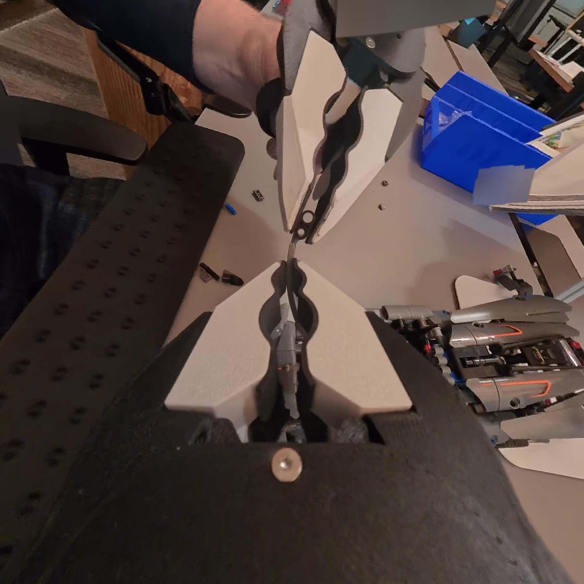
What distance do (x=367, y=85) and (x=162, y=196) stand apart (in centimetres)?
21.2

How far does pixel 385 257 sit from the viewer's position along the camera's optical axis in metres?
0.34

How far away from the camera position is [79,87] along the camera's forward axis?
4.351 feet

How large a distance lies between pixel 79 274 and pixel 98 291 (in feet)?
0.07

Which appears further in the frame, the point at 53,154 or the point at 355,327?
the point at 53,154

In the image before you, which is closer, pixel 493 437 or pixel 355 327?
pixel 355 327

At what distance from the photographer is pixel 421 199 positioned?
43.8 cm

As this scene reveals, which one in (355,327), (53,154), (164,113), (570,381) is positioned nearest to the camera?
(355,327)

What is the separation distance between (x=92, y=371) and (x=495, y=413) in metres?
0.31

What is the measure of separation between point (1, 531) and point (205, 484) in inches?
7.32

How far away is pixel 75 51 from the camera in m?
1.46

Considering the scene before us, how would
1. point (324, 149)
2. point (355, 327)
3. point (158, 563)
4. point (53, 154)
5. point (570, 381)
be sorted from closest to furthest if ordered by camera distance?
1. point (158, 563)
2. point (355, 327)
3. point (324, 149)
4. point (570, 381)
5. point (53, 154)

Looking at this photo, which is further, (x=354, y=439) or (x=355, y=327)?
(x=355, y=327)

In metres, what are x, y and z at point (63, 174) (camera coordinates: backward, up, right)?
(-0.476, 0.223, -0.429)

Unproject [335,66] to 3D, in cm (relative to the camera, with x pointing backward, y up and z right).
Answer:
(-13.3, 12.0, 2.3)

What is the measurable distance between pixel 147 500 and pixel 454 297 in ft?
1.28

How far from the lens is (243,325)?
3.45 inches

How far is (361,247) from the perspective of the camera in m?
0.34

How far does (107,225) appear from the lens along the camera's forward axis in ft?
0.76

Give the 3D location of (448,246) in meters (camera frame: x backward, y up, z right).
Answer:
(-0.396, 0.071, 0.242)

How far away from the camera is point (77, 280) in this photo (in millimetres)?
203

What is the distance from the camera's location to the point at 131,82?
20.96 inches

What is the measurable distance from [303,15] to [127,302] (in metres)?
0.22
